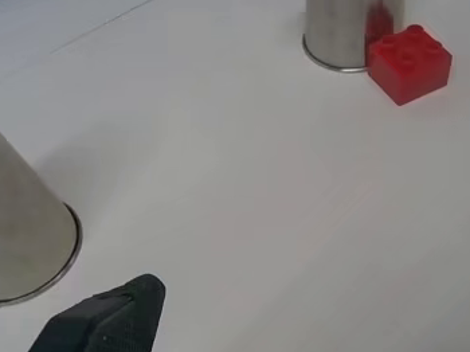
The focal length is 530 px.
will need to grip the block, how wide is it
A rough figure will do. The block: about 0.04 m.
